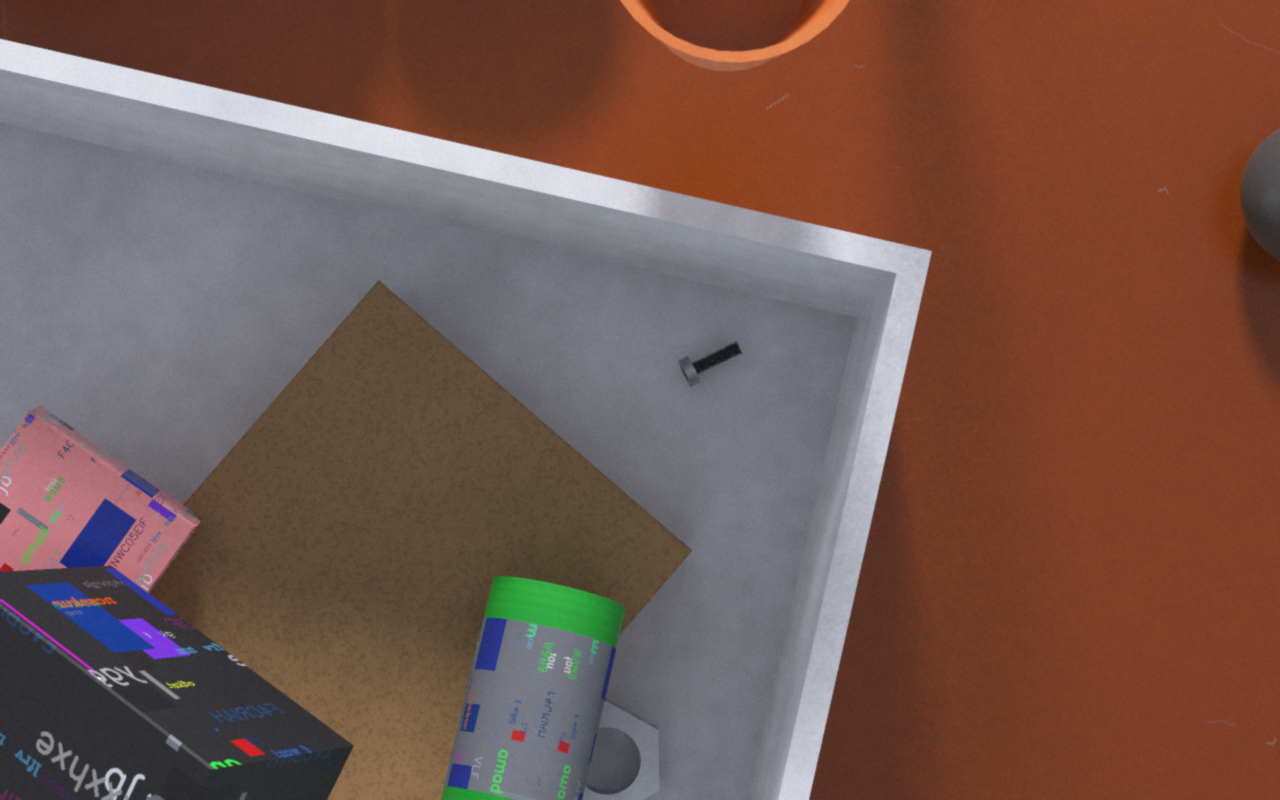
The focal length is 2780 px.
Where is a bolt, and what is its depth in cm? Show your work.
Location: (707, 362)
Endpoints: (683, 374), (740, 349)
Size in pixels = √((740 - 683)² + (374 - 349)²) = 62 px
Actual size ≈ 2.4 cm
Depth = focal length × actual size / size in pixels = 2780 × 2.4 / 62 = 107.6 cm
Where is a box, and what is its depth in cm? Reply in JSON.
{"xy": [396, 540], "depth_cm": 101.6}
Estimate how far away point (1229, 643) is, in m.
1.060
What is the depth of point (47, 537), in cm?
98.1
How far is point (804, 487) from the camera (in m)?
1.061
